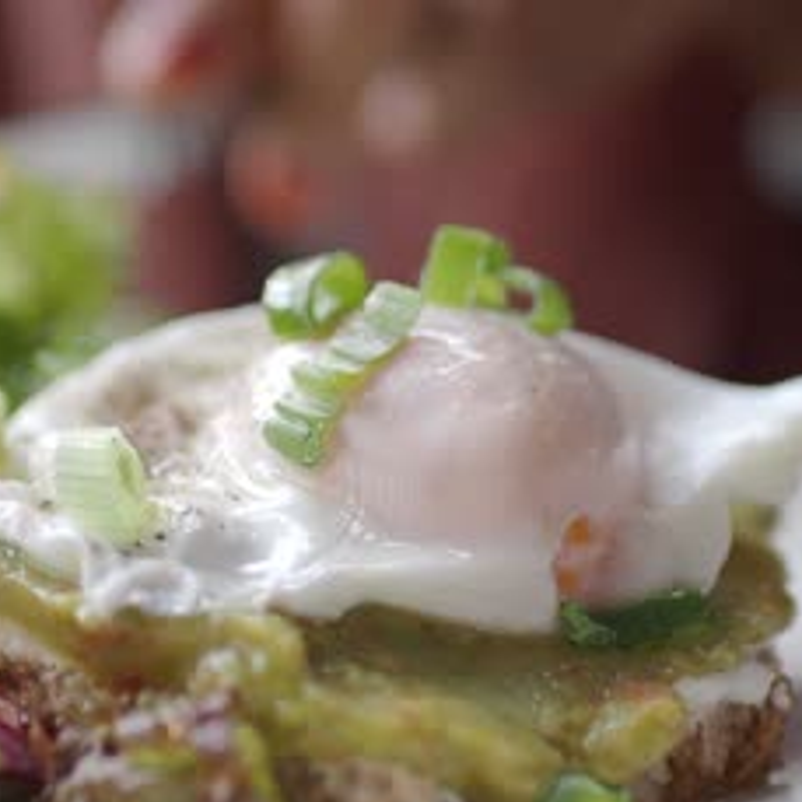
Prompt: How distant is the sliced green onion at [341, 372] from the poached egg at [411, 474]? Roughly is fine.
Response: 13 millimetres

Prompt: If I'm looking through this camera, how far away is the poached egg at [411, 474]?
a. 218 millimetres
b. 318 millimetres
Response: b

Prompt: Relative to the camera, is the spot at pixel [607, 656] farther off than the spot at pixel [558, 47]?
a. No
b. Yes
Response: a

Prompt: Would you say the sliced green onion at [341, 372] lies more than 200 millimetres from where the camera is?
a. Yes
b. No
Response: a

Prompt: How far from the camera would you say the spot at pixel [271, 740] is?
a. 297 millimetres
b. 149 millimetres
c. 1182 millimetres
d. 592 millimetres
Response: a

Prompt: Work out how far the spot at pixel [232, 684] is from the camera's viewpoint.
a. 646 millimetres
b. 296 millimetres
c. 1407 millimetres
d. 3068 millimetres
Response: b

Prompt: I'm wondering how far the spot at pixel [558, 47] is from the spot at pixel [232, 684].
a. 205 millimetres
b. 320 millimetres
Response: b

